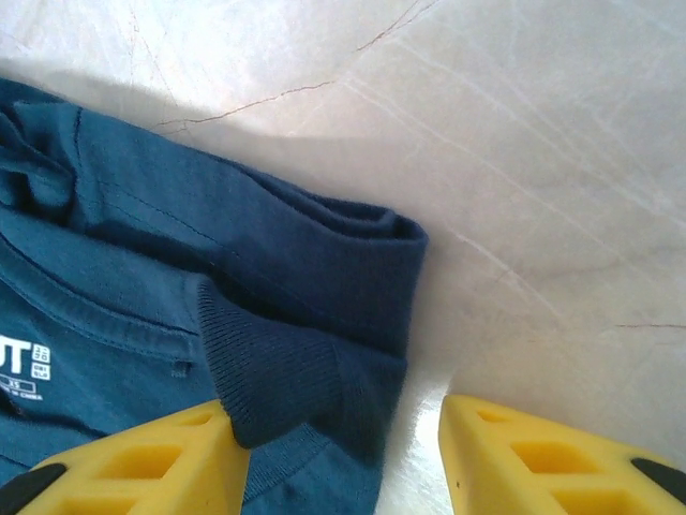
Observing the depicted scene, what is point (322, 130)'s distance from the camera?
0.303 ft

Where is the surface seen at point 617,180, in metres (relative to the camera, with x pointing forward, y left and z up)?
(0.069, -0.046, 0.013)

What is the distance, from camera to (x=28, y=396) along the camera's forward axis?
137 mm

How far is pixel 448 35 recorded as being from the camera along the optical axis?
0.077 m

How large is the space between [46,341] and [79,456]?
3.02 inches

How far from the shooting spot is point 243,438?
0.083 meters

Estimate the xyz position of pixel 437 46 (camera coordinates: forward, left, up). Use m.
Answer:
(0.078, -0.019, 0.040)

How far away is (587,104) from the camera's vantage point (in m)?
0.069

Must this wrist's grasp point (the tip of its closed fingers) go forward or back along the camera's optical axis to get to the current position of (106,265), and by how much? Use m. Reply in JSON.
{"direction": "forward", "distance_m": 0.024}

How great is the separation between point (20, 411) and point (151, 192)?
97mm

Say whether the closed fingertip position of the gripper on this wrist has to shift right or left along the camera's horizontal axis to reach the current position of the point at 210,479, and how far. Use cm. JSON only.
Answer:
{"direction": "left", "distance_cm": 2.2}

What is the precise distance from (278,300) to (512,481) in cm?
5.9

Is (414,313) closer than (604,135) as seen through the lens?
No

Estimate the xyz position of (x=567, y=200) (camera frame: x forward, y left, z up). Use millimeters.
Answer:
(73, -40, 10)

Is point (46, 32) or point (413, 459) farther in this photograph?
point (46, 32)

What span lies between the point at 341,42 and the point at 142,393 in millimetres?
107

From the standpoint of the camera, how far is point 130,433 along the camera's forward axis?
73 millimetres

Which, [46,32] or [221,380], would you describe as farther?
[46,32]

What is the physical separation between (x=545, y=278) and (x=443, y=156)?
0.030 m

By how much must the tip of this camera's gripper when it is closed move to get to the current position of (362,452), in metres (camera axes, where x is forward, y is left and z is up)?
(0.002, -0.004, -0.009)

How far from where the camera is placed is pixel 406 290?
0.286 ft

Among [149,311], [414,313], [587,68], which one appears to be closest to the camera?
[587,68]

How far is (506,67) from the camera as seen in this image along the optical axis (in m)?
0.073

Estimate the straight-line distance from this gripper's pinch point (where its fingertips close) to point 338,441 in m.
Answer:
0.006

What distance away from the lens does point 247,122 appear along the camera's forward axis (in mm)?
101

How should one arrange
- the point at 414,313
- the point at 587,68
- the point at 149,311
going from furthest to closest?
the point at 149,311 → the point at 414,313 → the point at 587,68

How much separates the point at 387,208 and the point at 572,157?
35 millimetres
